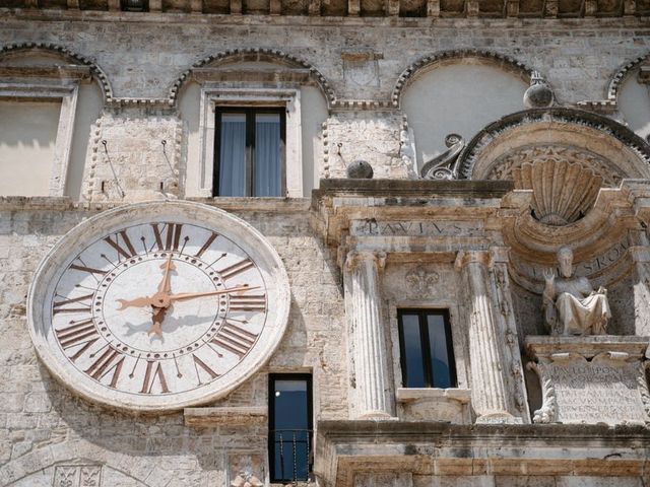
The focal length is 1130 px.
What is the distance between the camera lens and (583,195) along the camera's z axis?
14094mm

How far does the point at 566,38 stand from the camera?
15227 mm

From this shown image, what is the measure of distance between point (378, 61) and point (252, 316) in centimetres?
435

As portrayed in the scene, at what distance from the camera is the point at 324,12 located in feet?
49.9

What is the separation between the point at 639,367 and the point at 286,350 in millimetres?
3741

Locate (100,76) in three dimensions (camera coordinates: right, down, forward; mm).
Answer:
(-2872, -2133, 14398)

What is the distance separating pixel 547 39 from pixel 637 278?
4.05 metres

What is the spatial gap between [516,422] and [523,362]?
127 centimetres

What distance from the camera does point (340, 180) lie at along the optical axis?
1252cm

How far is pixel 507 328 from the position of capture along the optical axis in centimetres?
1197

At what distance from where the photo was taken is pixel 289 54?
14.8 m

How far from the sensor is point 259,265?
1270cm

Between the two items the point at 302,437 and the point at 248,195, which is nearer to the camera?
the point at 302,437

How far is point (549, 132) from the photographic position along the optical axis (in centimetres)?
1396

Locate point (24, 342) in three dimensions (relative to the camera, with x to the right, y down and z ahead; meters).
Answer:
(-3.19, 1.05, 11.98)

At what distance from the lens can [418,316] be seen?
39.8 ft

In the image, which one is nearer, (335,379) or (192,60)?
(335,379)

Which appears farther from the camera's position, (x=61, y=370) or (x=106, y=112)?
(x=106, y=112)

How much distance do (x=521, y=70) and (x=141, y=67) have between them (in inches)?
195

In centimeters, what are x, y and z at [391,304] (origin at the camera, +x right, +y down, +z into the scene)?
(71, 66, 1209)

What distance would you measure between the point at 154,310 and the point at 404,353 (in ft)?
8.93
